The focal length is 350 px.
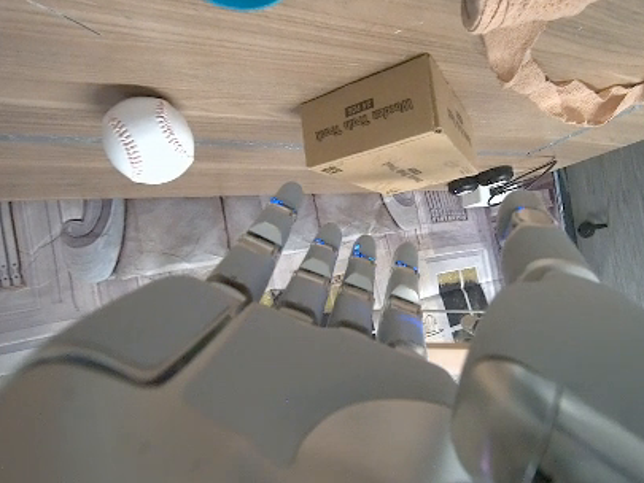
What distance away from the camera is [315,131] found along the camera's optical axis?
36.7 cm

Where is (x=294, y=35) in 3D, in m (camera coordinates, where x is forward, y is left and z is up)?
(0.277, 0.018, 0.144)

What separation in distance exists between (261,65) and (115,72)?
0.114 meters

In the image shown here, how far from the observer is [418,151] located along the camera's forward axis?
34.9 centimetres

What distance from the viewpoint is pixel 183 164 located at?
0.351m

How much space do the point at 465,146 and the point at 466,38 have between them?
121 millimetres

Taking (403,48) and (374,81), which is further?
(374,81)

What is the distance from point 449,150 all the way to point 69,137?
15.89 inches

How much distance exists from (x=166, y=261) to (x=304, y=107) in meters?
0.446

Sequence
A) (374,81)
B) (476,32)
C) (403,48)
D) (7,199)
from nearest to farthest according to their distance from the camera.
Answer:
1. (476,32)
2. (403,48)
3. (374,81)
4. (7,199)

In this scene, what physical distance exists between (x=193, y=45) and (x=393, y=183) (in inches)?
10.64

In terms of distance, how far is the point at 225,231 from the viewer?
28.69 inches

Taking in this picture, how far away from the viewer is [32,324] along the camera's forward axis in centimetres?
64.1

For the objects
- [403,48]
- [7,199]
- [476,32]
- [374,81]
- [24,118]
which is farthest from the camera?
[7,199]

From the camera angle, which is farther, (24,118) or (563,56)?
(24,118)

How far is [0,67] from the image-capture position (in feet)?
0.984

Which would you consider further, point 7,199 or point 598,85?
point 7,199

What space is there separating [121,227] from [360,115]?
0.525m

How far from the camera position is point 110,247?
2.226ft

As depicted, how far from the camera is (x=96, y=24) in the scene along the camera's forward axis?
0.850ft

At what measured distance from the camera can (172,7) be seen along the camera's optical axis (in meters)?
0.247

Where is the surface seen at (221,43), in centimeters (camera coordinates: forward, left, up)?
(28.3, 7.2, 13.8)

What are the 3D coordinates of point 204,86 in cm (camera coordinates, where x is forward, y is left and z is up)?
(34.1, 10.3, 12.9)
